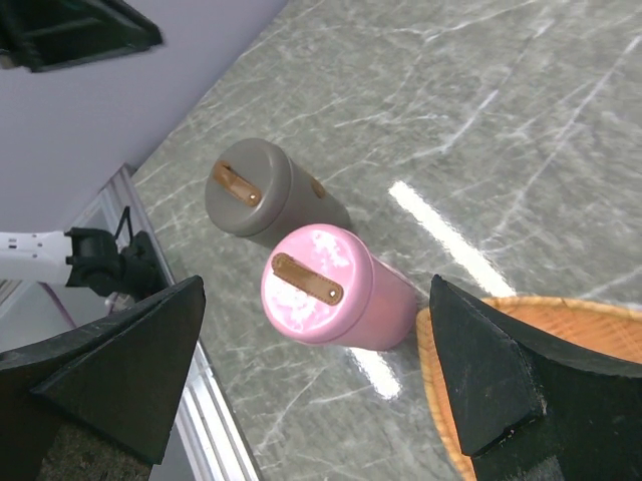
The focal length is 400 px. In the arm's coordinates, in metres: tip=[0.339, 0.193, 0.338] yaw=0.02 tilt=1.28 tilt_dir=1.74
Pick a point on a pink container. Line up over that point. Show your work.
Pink container: at (328, 293)
Where the gripper would land: (464, 355)
Gap right in the picture ~ -0.077 m
Gap up in the picture ~ 0.040 m
Picture right, in the arm's axes = (cos(yaw), sin(yaw)) = (cos(0.02), sin(0.02)) = (1.000, 0.020)
Picture up, in the arm's axes = (-sin(yaw), cos(yaw)) = (-0.020, 1.000)
Move = gap right * picture right + gap up * picture up = -0.077 * (1.000, 0.020) + 0.040 * (-0.020, 1.000) = (-0.078, 0.038) m
New position = tip + move = (0.339, 0.193) + (-0.078, 0.038) = (0.261, 0.231) m
Length of the move = sqrt((-0.078)**2 + 0.038**2) = 0.087 m
Lined up to begin with (within 0.02 m)? 0.087 >= 0.02, so no
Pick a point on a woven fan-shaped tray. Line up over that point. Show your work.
Woven fan-shaped tray: at (607, 330)
Where the gripper would land: (464, 355)
Gap right in the picture ~ 0.127 m
Gap up in the picture ~ 0.012 m
Picture right, in the arm's axes = (cos(yaw), sin(yaw)) = (cos(0.02), sin(0.02)) = (1.000, 0.020)
Picture up, in the arm's axes = (-sin(yaw), cos(yaw)) = (-0.020, 1.000)
Move = gap right * picture right + gap up * picture up = 0.127 * (1.000, 0.020) + 0.012 * (-0.020, 1.000) = (0.127, 0.015) m
New position = tip + move = (0.339, 0.193) + (0.127, 0.015) = (0.466, 0.208) m
Length of the move = sqrt(0.127**2 + 0.015**2) = 0.128 m
Lined up to begin with (within 0.02 m)? 0.128 >= 0.02, so no
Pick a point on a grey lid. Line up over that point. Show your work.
Grey lid: at (255, 159)
Where the gripper would land: (464, 355)
Gap right in the picture ~ -0.157 m
Gap up in the picture ~ 0.185 m
Picture right, in the arm's axes = (cos(yaw), sin(yaw)) = (cos(0.02), sin(0.02)) = (1.000, 0.020)
Picture up, in the arm's axes = (-sin(yaw), cos(yaw)) = (-0.020, 1.000)
Move = gap right * picture right + gap up * picture up = -0.157 * (1.000, 0.020) + 0.185 * (-0.020, 1.000) = (-0.161, 0.182) m
New position = tip + move = (0.339, 0.193) + (-0.161, 0.182) = (0.178, 0.375) m
Length of the move = sqrt((-0.161)**2 + 0.182**2) = 0.243 m
Lined up to begin with (within 0.02 m)? 0.243 >= 0.02, so no
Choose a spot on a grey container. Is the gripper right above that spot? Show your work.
Grey container: at (262, 195)
Where the gripper would land: (464, 355)
Gap right in the picture ~ -0.149 m
Gap up in the picture ~ 0.144 m
Picture right, in the arm's axes = (cos(yaw), sin(yaw)) = (cos(0.02), sin(0.02)) = (1.000, 0.020)
Picture up, in the arm's axes = (-sin(yaw), cos(yaw)) = (-0.020, 1.000)
Move = gap right * picture right + gap up * picture up = -0.149 * (1.000, 0.020) + 0.144 * (-0.020, 1.000) = (-0.152, 0.141) m
New position = tip + move = (0.339, 0.193) + (-0.152, 0.141) = (0.187, 0.334) m
Length of the move = sqrt((-0.152)**2 + 0.141**2) = 0.207 m
Lined up (within 0.02 m)? 0.207 >= 0.02, so no
